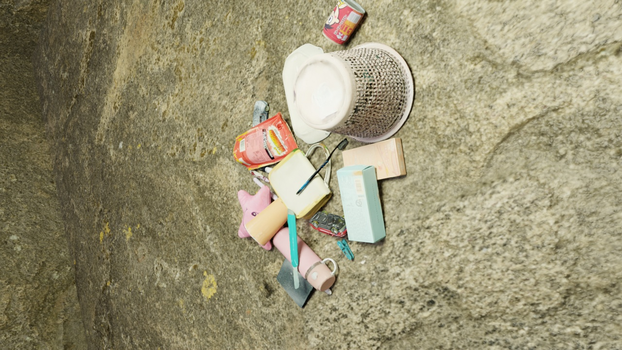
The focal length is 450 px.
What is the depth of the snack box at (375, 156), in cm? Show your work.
Opposite edges: (343, 165), (403, 155)
True span ~ 14.0 cm
Span in the image = sqrt((403 - 343)**2 + (165 - 155)**2) = 61 px
Distance = focal length * true span / span in the image = 450 * 14.0 / 61 = 103.3 cm
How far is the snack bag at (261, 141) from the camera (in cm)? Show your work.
Opposite edges: (235, 159), (290, 129)
True span ~ 17.8 cm
Span in the image = sqrt((290 - 235)**2 + (159 - 129)**2) = 63 px
Distance = focal length * true span / span in the image = 450 * 17.8 / 63 = 127.1 cm
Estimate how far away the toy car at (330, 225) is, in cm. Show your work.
Opposite edges: (309, 220), (346, 231)
True span ~ 9.8 cm
Span in the image = sqrt((346 - 309)**2 + (231 - 220)**2) = 39 px
Distance = focal length * true span / span in the image = 450 * 9.8 / 39 = 113.1 cm
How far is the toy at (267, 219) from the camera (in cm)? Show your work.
Opposite edges: (265, 185), (265, 249)
True span ~ 18.4 cm
Span in the image = 249 - 185 = 64 px
Distance = focal length * true span / span in the image = 450 * 18.4 / 64 = 129.4 cm
